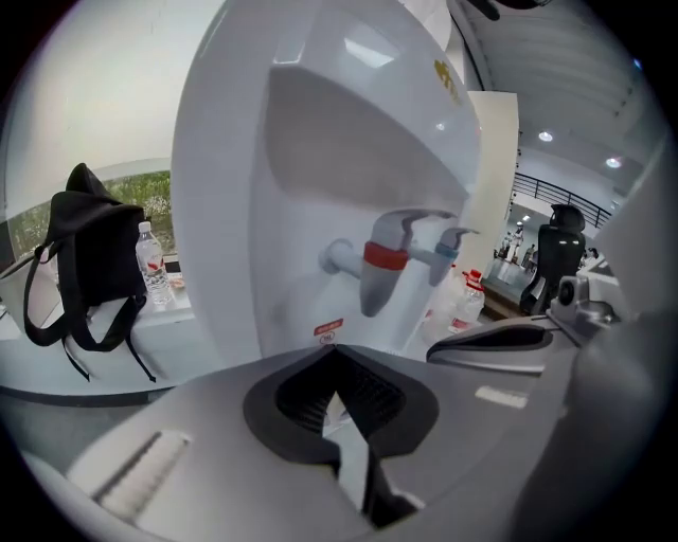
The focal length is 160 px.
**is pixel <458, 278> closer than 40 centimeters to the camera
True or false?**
false

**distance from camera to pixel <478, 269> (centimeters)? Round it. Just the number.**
91

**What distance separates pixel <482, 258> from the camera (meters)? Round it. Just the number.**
0.88

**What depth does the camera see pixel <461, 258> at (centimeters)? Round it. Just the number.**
100

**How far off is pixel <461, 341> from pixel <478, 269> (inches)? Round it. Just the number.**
48

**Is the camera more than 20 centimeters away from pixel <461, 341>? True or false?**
false

